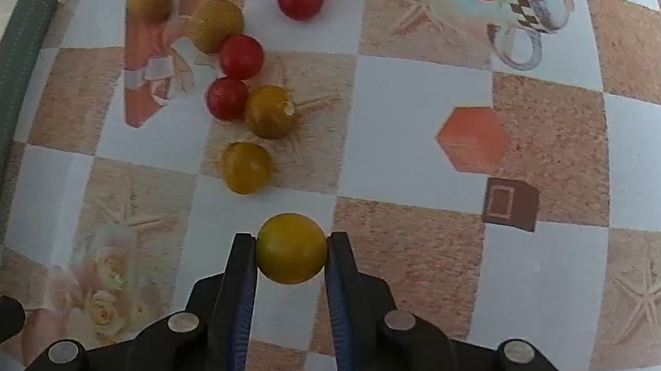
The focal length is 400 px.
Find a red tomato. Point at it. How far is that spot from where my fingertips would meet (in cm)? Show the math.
Where the fingertips would meet: pixel (291, 256), depth ≈ 12.9 cm
Red tomato: pixel (242, 56), depth ≈ 17.6 cm
Forward = object depth − fingertip depth = 17.6 − 12.9 = 4.7 cm
Right of the fingertips ≈ -2.2 cm
Down from the fingertips ≈ -7.7 cm
Straight-line distance = √(forward² + right² + down²) = √(4.7² + (-2.2)² + (-7.7)²) = 9.3 cm
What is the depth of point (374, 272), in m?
0.152
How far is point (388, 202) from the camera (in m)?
0.159
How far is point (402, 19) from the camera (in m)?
0.183
